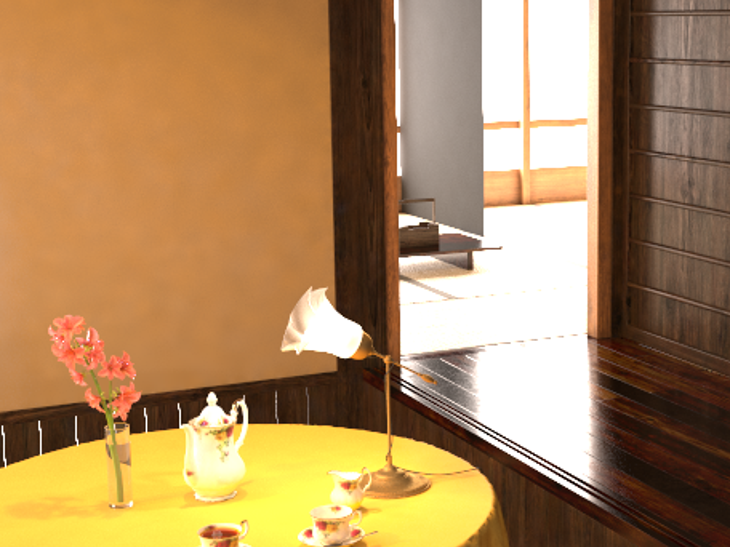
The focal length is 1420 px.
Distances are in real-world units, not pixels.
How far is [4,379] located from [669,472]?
240cm

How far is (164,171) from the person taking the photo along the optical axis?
5292 millimetres

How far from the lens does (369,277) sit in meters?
5.64

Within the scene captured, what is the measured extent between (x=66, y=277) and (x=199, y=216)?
524mm

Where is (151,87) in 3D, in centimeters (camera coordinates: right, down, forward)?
(-77, -68, 523)

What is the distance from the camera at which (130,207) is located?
527cm

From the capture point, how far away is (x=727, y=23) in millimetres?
5242

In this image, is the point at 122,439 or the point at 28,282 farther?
the point at 28,282

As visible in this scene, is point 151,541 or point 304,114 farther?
point 304,114

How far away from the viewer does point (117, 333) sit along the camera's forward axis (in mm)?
5322

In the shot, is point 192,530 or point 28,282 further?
point 28,282

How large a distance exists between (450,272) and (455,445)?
116 inches

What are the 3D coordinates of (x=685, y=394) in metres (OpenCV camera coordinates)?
(1.18, 0.45, 5.16)

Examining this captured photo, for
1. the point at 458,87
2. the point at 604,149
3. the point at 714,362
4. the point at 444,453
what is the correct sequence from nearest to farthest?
the point at 444,453
the point at 714,362
the point at 604,149
the point at 458,87

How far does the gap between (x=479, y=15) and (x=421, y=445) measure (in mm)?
5491

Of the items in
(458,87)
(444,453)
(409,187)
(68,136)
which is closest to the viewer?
(444,453)

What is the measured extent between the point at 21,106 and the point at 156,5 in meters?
0.59

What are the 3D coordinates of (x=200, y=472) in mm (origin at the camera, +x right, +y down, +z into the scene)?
(-377, 462, 3364)

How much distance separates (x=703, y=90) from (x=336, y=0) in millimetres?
1460

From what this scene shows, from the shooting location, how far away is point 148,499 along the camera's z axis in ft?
11.2

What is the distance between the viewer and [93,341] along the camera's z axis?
10.8ft

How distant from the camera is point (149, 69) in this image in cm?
521

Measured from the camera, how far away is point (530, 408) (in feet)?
16.5
